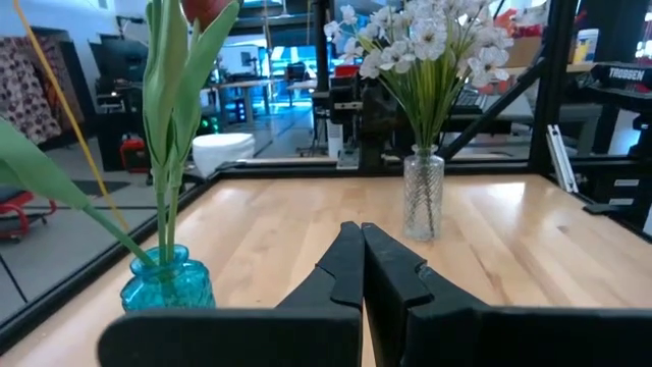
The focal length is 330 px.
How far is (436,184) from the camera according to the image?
17.92 inches

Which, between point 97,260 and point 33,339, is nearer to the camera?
point 33,339

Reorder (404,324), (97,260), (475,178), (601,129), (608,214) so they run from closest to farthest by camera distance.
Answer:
1. (404,324)
2. (97,260)
3. (608,214)
4. (475,178)
5. (601,129)

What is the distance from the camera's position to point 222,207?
0.628 metres

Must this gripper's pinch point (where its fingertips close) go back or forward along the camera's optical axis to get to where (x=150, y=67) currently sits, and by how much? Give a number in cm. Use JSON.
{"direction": "forward", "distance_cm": 6.2}

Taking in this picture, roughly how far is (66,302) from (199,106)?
33.3cm

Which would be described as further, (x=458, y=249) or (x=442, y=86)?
(x=458, y=249)

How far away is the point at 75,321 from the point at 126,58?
452.1cm

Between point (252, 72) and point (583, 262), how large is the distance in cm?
514.6

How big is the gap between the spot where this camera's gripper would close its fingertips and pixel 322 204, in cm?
51.2

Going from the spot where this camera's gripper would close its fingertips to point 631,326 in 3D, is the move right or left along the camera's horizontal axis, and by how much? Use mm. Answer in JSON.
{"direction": "right", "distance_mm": 21}

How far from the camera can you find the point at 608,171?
706 millimetres

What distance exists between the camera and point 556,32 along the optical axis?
62.6cm

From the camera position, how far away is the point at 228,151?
2.371 meters

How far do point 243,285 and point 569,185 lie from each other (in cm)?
61.7

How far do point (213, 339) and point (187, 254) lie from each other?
20.7 centimetres

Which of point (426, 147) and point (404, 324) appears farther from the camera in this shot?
point (426, 147)

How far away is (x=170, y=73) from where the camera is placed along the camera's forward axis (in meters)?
0.164

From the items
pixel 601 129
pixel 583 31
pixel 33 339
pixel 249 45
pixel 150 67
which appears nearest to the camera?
pixel 150 67

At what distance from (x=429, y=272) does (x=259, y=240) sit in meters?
0.455

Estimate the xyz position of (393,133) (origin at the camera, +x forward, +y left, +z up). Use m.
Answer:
(0.772, -0.152, 0.125)

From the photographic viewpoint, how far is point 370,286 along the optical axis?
8.6 centimetres

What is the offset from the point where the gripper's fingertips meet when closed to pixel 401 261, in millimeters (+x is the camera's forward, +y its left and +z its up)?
(-33, -7, 2)

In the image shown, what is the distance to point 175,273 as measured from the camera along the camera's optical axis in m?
0.215

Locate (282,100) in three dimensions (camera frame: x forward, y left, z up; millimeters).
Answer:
(5129, 715, 1339)

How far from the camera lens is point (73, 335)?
0.330 metres

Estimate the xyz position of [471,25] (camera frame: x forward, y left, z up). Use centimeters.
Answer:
(36.4, -15.8, 17.9)
